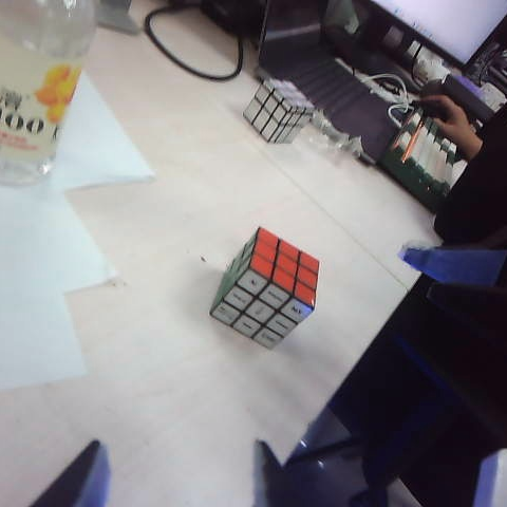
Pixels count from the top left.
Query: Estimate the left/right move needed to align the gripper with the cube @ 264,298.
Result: right by 1.4 in
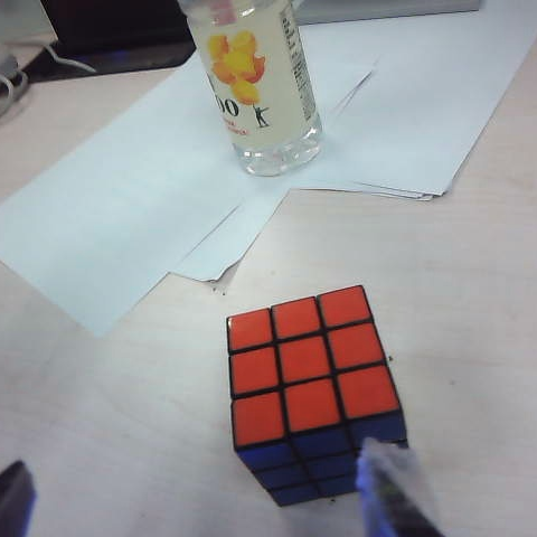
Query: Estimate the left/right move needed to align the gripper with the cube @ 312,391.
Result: right by 1.2 in
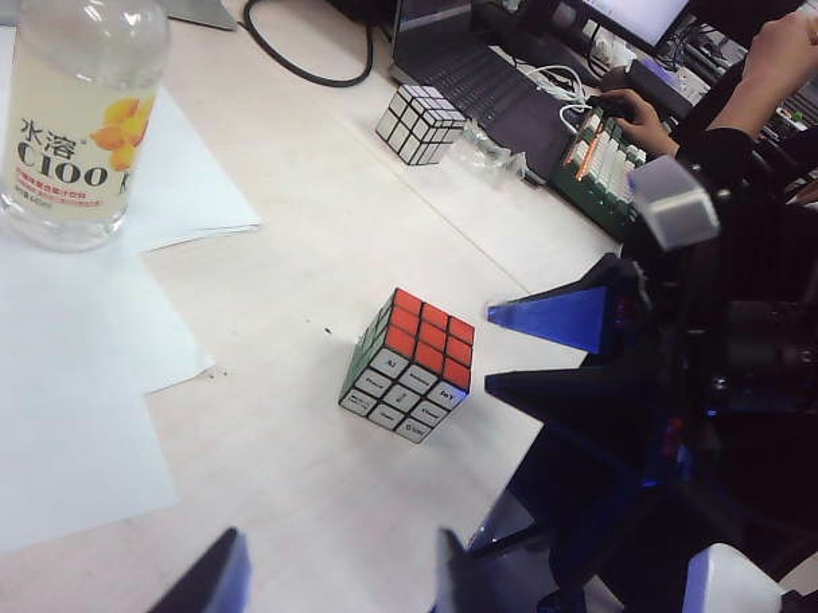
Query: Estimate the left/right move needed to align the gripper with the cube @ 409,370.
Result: right by 0.5 in
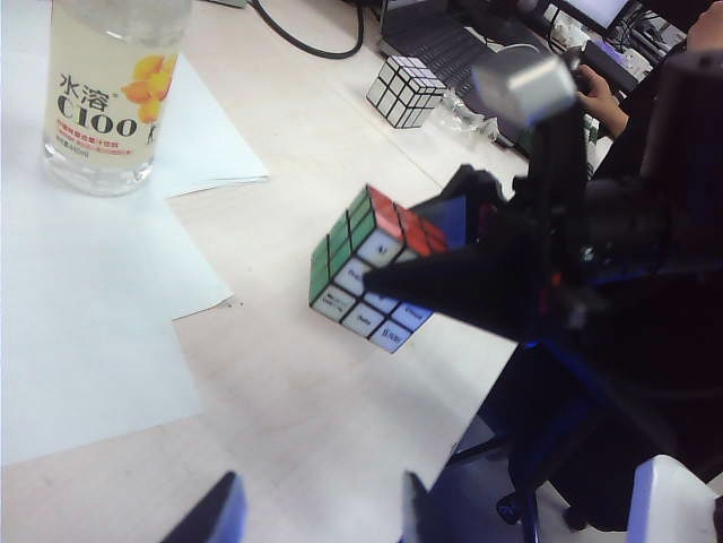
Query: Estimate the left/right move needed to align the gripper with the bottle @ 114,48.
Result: left by 4.8 in
